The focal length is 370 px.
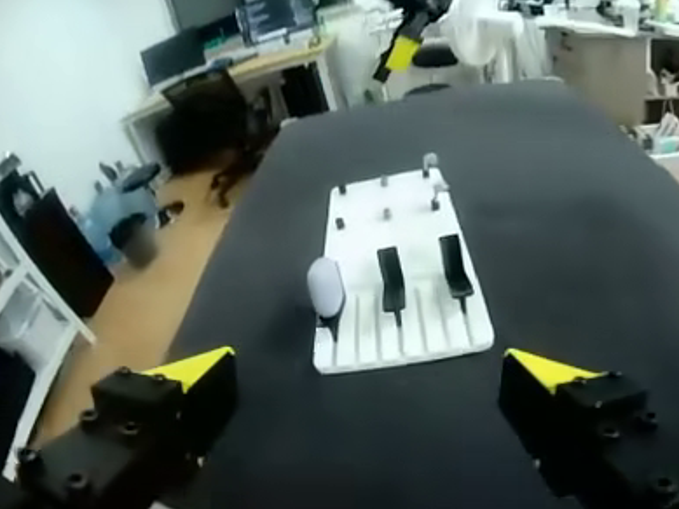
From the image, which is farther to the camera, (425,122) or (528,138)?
(425,122)

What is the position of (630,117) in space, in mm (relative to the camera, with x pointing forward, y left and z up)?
(1266, -1402, 633)

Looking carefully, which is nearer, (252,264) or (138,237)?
(252,264)

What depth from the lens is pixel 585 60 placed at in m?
1.159

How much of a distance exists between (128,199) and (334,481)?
238.3 cm

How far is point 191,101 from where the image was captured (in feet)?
5.980

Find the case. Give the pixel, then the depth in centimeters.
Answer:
[327, 290], 32.2 centimeters

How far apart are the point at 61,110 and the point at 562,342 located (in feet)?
8.913

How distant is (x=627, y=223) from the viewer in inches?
12.69

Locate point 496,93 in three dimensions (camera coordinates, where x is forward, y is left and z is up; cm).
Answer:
(69.2, -34.0, 34.9)

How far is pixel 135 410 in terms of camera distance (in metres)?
0.068

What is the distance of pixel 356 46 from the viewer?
2.478 meters

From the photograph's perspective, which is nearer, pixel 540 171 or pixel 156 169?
pixel 540 171

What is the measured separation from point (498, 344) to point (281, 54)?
2.327 m

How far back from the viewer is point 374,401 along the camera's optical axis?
0.912 ft

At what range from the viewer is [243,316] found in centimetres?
39.4

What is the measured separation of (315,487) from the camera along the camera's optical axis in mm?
234

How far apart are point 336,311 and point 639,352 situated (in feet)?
0.884
